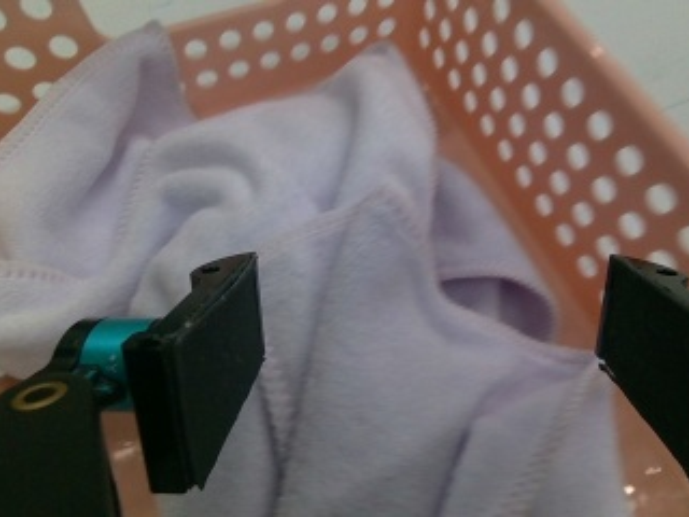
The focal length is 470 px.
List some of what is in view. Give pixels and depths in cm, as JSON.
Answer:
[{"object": "towel", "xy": [382, 324], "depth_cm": 13.5}]

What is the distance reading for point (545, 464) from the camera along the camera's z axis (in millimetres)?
121

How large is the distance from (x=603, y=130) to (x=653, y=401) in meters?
0.10

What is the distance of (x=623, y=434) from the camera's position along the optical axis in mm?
166

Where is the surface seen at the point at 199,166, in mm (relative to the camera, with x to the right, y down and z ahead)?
(-54, -35, 182)

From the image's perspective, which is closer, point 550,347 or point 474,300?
point 550,347

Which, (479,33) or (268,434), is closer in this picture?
(268,434)

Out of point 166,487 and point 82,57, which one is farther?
point 82,57

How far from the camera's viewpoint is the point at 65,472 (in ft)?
0.16

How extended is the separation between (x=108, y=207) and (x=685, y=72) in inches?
11.85

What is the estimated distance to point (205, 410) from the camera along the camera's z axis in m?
0.07

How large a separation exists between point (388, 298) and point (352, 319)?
14mm

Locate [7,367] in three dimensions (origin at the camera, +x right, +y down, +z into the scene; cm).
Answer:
(-9.8, 3.2, 14.5)

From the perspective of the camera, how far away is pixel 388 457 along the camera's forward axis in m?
0.12

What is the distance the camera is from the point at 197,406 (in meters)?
0.07

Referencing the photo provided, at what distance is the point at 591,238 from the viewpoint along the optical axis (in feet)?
0.55

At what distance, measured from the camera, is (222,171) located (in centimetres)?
17.5

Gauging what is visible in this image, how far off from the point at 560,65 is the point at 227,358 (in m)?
0.15
